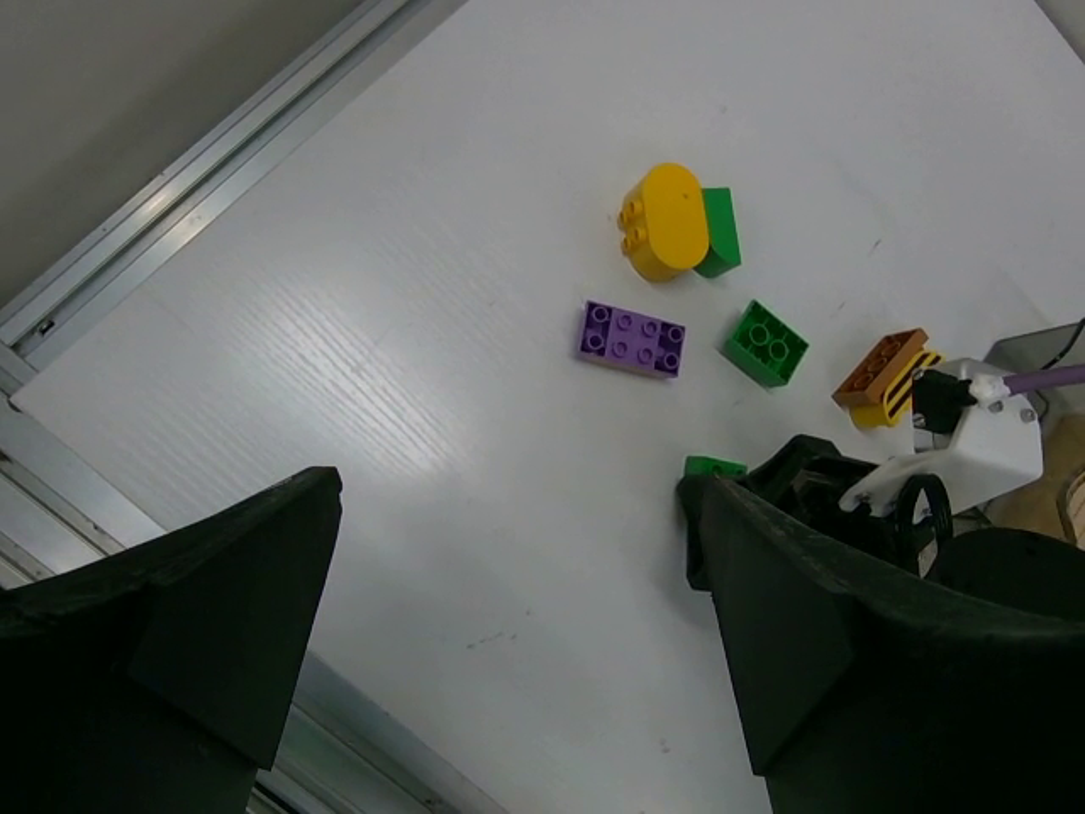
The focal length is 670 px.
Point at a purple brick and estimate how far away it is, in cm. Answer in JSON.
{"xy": [628, 340], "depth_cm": 38.5}
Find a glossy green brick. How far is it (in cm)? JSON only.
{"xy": [763, 346], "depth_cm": 41.1}
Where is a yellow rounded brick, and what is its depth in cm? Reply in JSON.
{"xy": [662, 219], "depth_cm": 38.3}
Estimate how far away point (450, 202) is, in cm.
38.3
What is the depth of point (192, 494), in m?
0.339
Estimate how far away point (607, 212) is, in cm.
40.9
